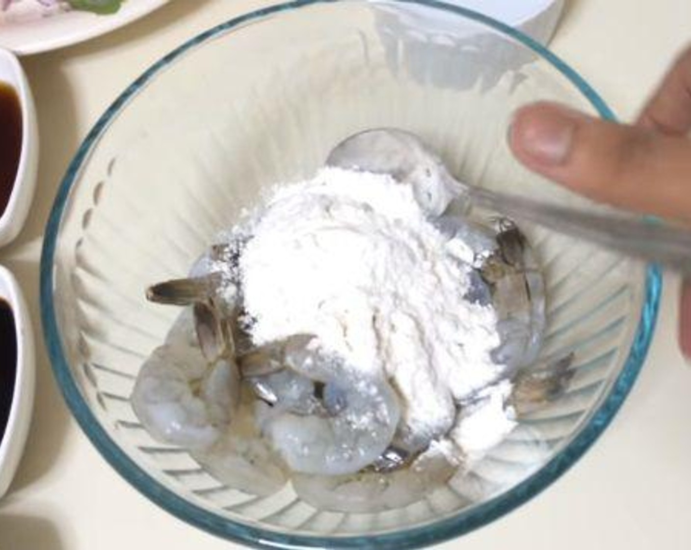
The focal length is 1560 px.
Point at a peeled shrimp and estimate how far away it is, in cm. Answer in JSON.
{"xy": [377, 485], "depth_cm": 39.2}
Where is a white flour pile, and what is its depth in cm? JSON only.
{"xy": [372, 292], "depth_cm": 40.3}
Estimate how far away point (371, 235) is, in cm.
41.3
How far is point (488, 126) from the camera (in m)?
0.449
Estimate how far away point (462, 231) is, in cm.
42.2
